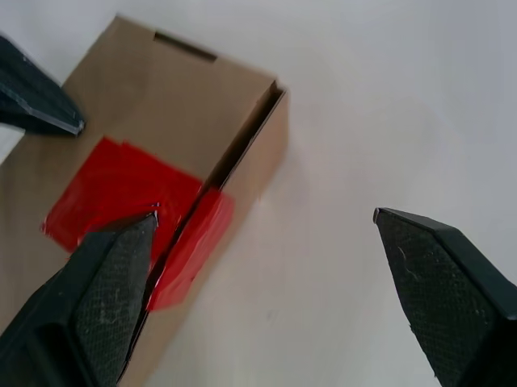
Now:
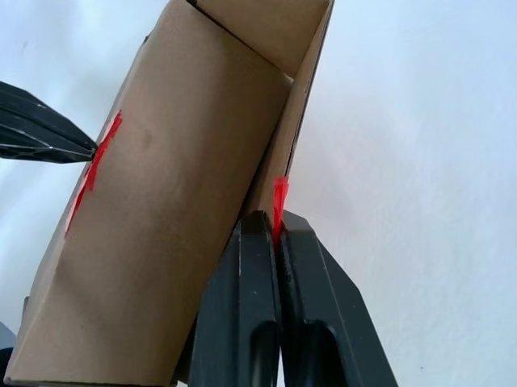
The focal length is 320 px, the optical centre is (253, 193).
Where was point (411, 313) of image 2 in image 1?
hidden
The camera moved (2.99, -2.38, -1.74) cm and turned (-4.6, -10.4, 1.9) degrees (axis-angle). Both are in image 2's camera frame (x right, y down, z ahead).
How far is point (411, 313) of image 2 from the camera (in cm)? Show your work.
In image 1: hidden, so can't triangulate
Estimated depth: about 14.7 cm
